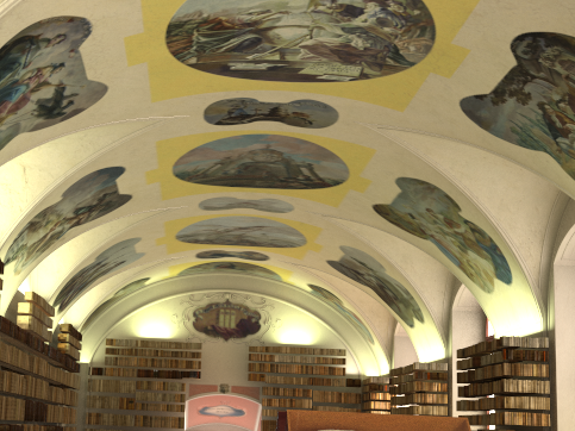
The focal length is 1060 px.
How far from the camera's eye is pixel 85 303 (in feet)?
116

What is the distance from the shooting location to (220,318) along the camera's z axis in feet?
125

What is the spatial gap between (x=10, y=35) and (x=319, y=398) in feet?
85.4

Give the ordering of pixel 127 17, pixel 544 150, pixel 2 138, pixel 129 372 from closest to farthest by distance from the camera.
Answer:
pixel 127 17
pixel 2 138
pixel 544 150
pixel 129 372

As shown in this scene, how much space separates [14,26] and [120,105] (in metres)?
4.74

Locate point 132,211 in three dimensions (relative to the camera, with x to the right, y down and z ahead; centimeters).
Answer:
(-375, -10, 2535)

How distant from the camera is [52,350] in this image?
91.2 feet

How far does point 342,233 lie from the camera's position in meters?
28.1

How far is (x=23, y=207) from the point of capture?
65.6 ft

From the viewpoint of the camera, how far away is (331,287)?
117ft

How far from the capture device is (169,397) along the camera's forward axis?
36450mm

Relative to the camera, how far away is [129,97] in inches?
671

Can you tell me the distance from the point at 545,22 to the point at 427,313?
16395 mm

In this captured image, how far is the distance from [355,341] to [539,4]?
1032 inches

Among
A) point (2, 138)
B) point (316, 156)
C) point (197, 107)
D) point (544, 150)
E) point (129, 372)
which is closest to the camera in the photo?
point (2, 138)

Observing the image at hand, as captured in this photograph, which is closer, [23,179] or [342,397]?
[23,179]

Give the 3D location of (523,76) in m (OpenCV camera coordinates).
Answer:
(3.22, -1.91, 15.06)

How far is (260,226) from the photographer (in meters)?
29.7

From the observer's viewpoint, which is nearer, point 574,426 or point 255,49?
point 255,49

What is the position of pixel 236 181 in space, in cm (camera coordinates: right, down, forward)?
(-119, -79, 2444)

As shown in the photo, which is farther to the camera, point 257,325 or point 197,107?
point 257,325

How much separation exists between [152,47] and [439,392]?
16906 mm

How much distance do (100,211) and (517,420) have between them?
32.9ft
